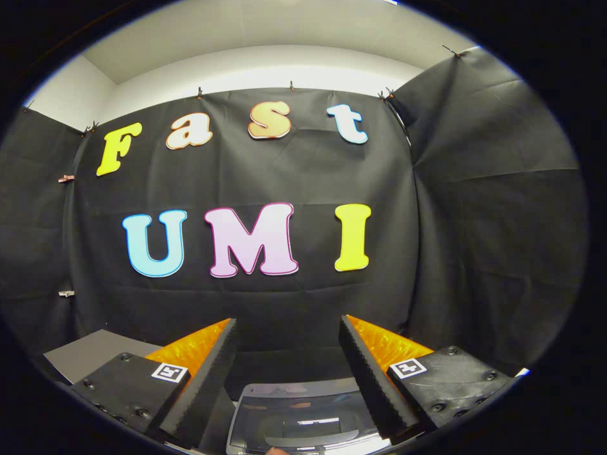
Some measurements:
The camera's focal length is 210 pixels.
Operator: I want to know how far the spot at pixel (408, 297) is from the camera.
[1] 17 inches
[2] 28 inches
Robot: 2
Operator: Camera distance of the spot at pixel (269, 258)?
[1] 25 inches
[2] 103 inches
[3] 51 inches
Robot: 1
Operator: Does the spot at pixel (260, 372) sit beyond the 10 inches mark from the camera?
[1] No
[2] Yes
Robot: 2
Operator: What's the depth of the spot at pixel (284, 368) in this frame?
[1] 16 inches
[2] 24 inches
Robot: 2
